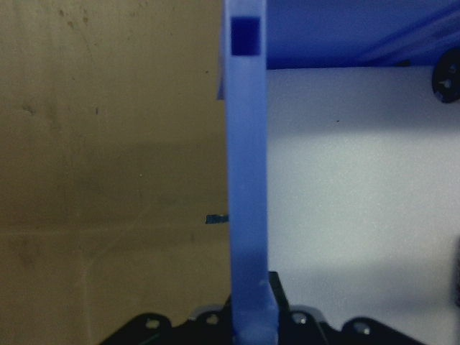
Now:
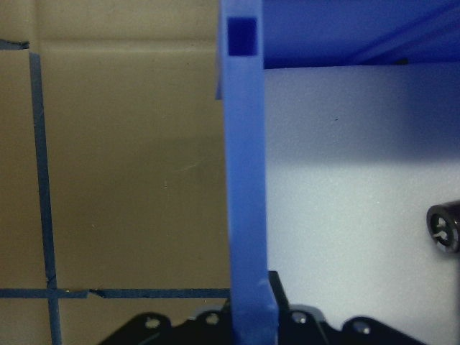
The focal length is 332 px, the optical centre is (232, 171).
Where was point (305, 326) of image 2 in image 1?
on the gripper
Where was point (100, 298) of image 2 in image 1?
out of view
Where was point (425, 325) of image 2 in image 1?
out of view
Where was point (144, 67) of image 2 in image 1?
out of view
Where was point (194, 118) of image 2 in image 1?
out of view
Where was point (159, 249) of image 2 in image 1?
out of view
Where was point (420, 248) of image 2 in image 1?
out of view
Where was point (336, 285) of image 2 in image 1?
out of view
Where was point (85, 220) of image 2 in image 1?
out of view
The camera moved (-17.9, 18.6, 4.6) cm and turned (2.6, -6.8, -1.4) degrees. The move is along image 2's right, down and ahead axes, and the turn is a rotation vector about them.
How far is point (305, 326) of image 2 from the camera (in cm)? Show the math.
In image 1: it moves with the camera, so can't triangulate
Estimated depth: about 10.5 cm
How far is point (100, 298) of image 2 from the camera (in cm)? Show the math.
In image 1: out of view, so can't triangulate
Estimated depth: about 33.1 cm
